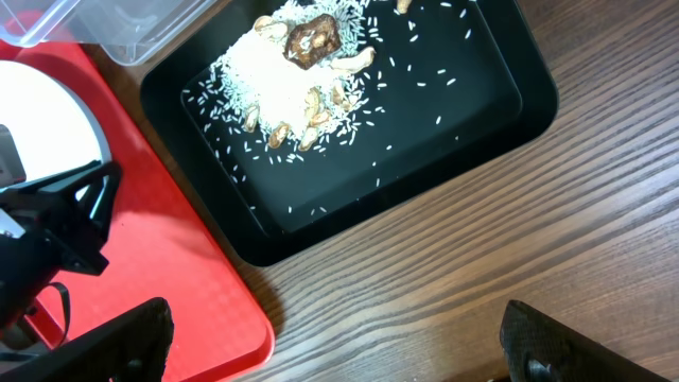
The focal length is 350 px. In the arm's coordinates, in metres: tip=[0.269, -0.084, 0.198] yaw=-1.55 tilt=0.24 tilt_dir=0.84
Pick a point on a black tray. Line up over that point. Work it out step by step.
Black tray: pixel (495, 107)
Spot straight below the gripper: (380, 168)
Offset right in the picture ≈ 0.085 m
Offset up in the picture ≈ 0.050 m
Picture right, in the arm's axes = (cos(yaw), sin(yaw)) = (cos(-1.55), sin(-1.55)) = (0.021, -1.000)
Picture up, in the arm's axes = (-sin(yaw), cos(yaw)) = (1.000, 0.021)
Move = offset right * picture right + offset up * picture up = 0.085 * (0.021, -1.000) + 0.050 * (1.000, 0.021) = (0.052, -0.084) m
New position = tip + move = (0.269, -0.084) + (0.052, -0.084) = (0.321, -0.168) m
Distance to move = sqrt(0.052^2 + (-0.084)^2) = 0.099 m
Already lined up (within 0.02 m)? 0.099 >= 0.02, so no
